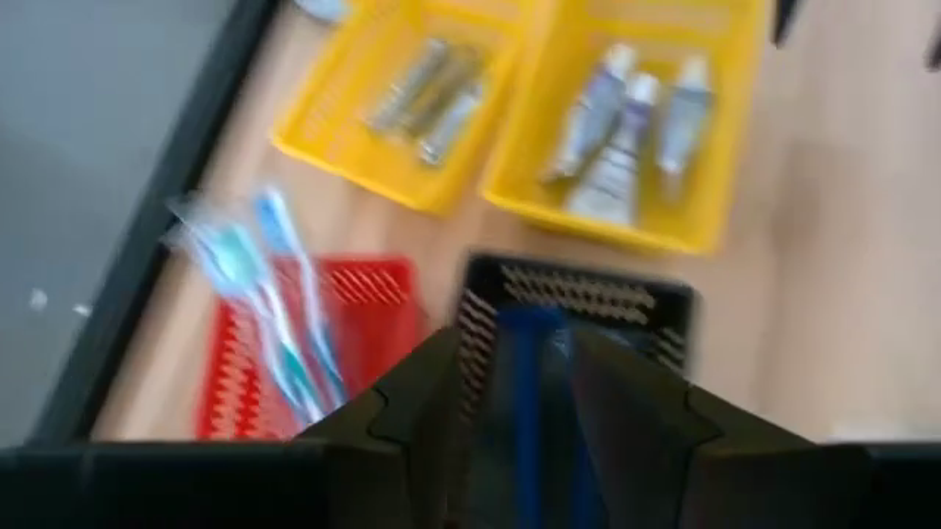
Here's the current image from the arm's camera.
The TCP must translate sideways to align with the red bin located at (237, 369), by 135 mm left.
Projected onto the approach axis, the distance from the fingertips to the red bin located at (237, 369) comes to 118 mm.
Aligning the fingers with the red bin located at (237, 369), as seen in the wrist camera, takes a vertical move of 79 mm down.
